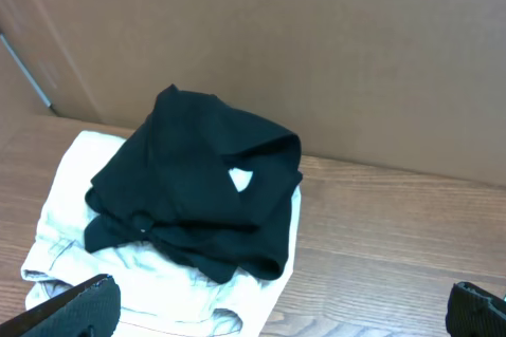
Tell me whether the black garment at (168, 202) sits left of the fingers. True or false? true
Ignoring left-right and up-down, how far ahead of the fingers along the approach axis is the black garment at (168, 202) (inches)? 8.6 in
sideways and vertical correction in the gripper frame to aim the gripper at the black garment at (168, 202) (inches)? left: 4.5 in; down: 4.0 in
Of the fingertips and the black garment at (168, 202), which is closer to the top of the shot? the black garment at (168, 202)
